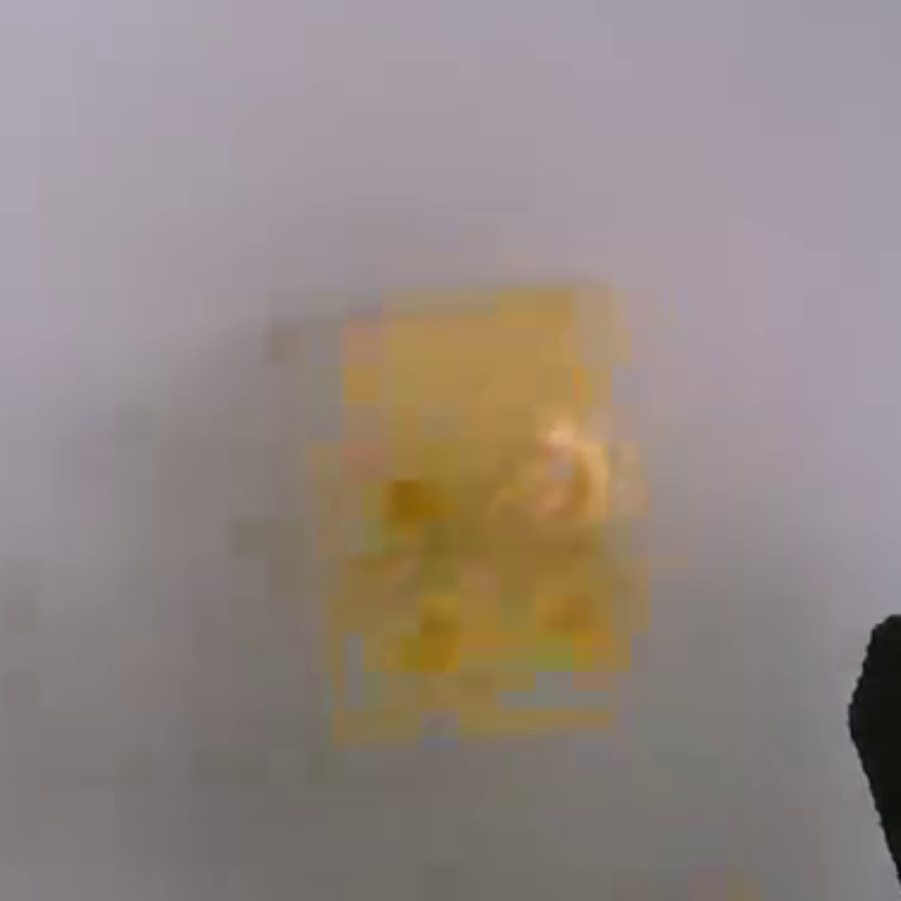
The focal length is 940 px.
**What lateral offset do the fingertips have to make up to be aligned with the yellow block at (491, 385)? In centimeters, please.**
Right: 1.2 cm

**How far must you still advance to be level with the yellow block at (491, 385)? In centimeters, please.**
Approx. 4.2 cm

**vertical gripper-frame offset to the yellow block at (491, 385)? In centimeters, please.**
Up: 1.0 cm

